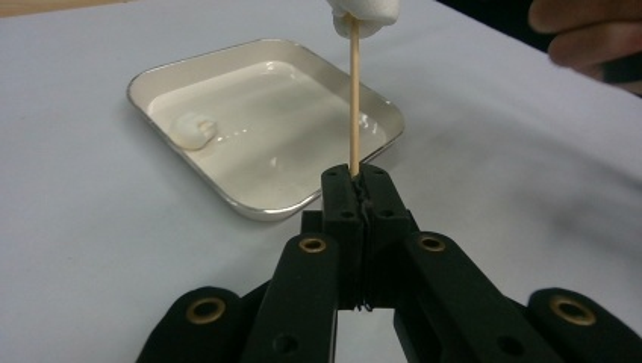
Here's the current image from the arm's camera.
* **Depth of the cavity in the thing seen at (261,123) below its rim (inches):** 0.6 in
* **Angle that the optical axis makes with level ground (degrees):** 48 degrees
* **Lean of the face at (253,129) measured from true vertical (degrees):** 89 degrees
